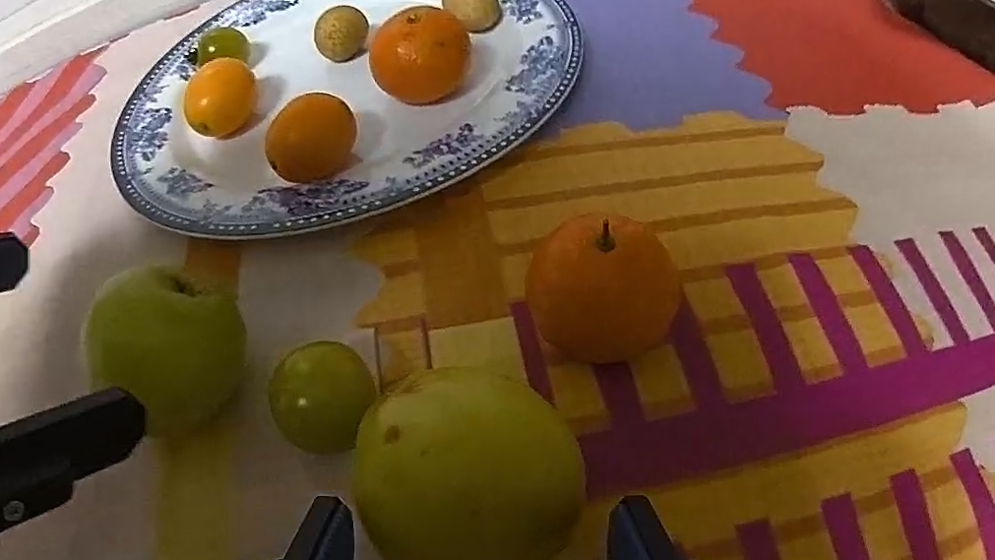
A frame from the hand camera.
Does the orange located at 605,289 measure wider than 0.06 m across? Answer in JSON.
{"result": false}
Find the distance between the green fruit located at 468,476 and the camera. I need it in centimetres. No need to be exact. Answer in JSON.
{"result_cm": 11}
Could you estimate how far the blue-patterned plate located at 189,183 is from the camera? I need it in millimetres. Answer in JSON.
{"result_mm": 217}
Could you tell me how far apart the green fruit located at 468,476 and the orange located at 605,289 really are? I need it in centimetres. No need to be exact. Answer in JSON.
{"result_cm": 6}
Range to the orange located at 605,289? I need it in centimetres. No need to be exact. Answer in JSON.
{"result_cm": 15}
